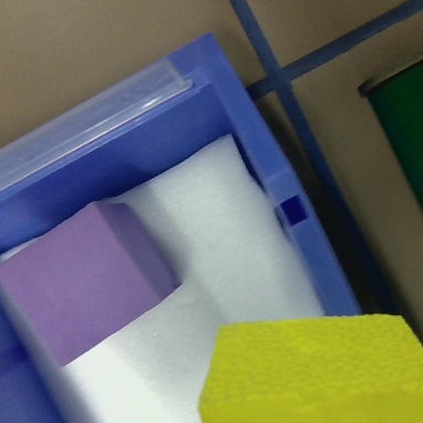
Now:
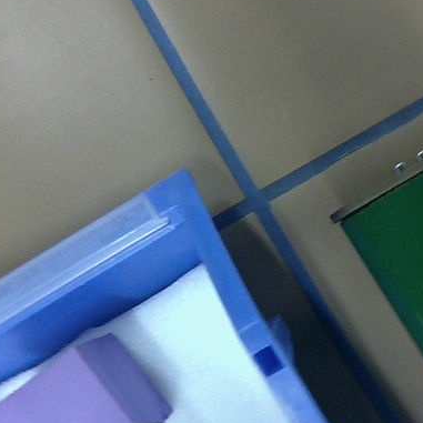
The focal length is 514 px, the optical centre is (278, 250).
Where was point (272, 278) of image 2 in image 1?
hidden
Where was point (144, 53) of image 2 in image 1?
out of view
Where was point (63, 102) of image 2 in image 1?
out of view
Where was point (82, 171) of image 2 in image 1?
[95, 37]
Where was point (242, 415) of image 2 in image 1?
[254, 293]
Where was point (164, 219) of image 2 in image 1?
[189, 81]
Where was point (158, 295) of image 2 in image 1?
[173, 168]
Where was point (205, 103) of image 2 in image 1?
out of view
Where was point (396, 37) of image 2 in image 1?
out of view
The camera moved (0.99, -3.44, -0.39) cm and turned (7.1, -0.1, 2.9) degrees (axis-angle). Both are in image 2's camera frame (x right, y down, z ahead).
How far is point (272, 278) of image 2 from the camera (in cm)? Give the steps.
In image 1: hidden, so can't triangulate
Depth by eye ≈ 33.8 cm
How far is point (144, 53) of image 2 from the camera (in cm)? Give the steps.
In image 1: out of view, so can't triangulate
Depth by eye ≈ 34.3 cm
